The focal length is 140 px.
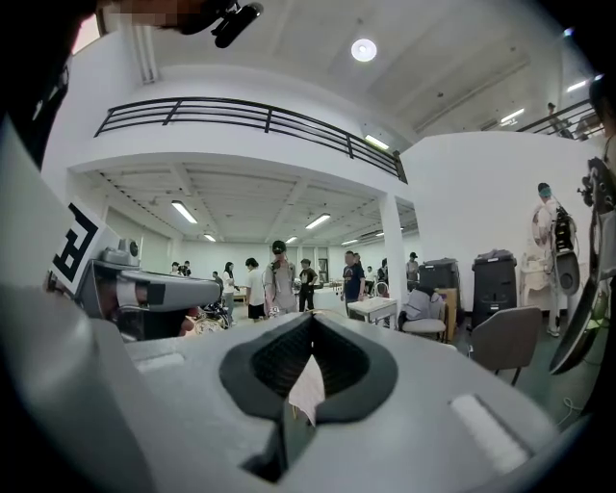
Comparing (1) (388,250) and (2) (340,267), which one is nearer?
(1) (388,250)

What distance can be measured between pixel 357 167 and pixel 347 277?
6.373 feet

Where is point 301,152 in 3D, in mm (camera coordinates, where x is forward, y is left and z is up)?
(1744, 133, 1191)

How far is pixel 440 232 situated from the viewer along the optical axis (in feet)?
7.247

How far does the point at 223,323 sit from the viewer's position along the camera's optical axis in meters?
1.623

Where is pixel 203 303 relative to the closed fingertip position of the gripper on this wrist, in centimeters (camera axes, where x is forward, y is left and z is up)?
(1.4, 10.2, -0.9)

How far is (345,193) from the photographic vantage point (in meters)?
2.839

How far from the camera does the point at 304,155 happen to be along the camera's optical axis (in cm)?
175.3

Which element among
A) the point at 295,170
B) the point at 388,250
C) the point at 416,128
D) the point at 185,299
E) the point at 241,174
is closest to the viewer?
the point at 185,299

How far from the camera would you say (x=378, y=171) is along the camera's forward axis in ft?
7.870

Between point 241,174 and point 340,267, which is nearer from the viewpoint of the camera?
point 241,174

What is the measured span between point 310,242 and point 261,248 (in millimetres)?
2071

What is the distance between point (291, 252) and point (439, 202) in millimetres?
4960

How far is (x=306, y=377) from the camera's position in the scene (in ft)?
1.882

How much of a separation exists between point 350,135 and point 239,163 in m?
2.317

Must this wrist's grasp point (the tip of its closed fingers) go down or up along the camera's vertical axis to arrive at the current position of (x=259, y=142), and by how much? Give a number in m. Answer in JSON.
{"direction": "up", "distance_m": 1.282}

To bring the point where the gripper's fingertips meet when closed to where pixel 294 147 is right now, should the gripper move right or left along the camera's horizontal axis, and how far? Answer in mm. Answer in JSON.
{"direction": "left", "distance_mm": 226}

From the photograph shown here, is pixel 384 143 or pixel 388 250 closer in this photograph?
pixel 388 250

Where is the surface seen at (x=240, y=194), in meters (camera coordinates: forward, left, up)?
(2.648, 1.427, 0.946)

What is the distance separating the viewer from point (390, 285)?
226.4 centimetres

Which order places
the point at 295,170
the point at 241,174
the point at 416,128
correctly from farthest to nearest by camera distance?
the point at 416,128 > the point at 241,174 > the point at 295,170

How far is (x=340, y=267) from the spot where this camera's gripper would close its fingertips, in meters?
5.936

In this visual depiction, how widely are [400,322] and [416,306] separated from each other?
1.118 feet

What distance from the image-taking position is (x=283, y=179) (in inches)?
90.48

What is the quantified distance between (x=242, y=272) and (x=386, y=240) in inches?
212.14

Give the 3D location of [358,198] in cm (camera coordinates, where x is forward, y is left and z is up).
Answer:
(310.8, -105.2, 98.1)

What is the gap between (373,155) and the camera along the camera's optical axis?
2.894 meters
